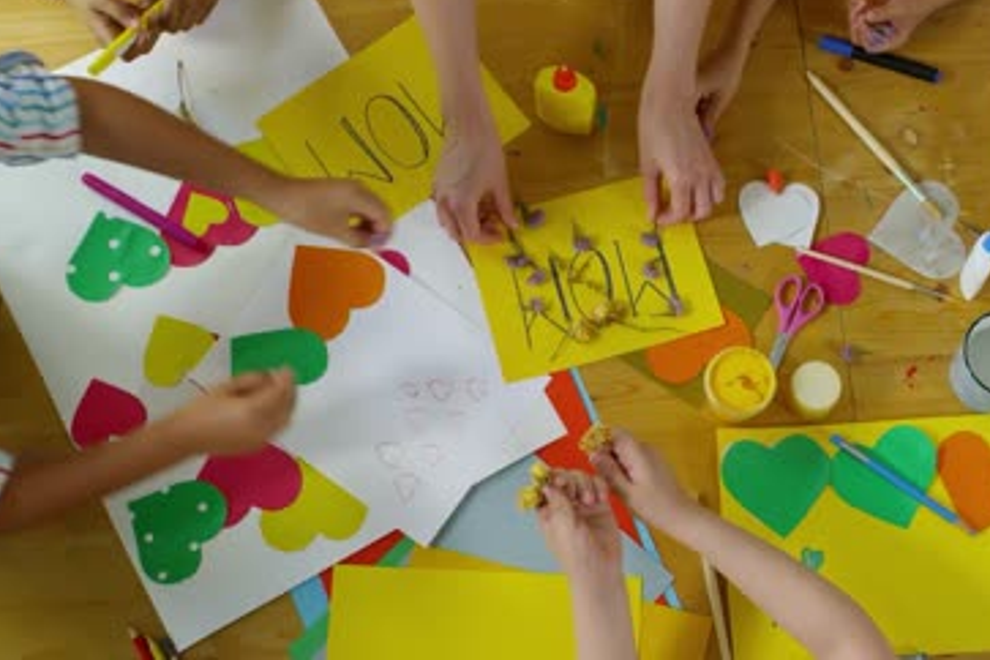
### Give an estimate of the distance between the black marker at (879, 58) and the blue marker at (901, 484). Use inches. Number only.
15.7

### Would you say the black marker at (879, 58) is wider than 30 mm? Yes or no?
no

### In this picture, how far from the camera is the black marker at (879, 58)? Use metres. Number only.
1.527

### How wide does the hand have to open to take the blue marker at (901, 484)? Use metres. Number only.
0.011

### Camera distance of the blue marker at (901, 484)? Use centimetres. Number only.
141.7

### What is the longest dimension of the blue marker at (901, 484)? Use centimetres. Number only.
15.0

